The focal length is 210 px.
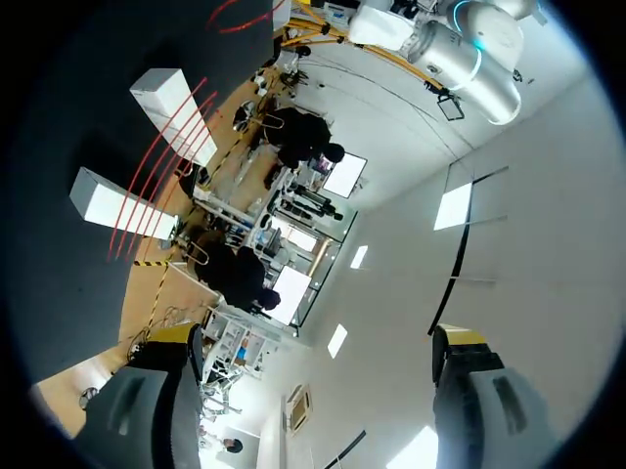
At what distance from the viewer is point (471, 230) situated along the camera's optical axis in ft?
5.51

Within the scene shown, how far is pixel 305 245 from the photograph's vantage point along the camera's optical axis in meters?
6.28

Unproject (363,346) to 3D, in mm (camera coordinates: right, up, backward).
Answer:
(648, -1539, -2621)

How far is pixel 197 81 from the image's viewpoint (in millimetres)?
331

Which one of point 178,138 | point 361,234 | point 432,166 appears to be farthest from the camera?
point 361,234

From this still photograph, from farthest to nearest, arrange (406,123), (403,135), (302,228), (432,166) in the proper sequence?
(302,228)
(432,166)
(403,135)
(406,123)

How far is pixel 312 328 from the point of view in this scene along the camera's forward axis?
17.590ft

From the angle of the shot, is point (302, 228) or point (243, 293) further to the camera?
point (302, 228)

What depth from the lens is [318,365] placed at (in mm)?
3607

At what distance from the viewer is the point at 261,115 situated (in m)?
2.14

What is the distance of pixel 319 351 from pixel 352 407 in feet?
7.32

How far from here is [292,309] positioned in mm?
2167

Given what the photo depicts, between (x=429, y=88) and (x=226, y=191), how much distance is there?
8.544ft

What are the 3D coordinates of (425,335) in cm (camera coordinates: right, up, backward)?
(104.2, -93.4, -163.8)

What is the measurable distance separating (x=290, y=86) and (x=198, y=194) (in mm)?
1992

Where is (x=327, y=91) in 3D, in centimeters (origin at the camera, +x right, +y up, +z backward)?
(12.8, 208.9, -236.9)

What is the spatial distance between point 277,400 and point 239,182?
5.16 metres

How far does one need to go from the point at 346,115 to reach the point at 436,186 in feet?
5.82

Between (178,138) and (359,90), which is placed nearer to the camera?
(178,138)

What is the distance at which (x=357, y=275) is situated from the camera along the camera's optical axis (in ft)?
14.74

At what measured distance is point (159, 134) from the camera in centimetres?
24.7

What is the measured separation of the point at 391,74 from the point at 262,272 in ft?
8.09
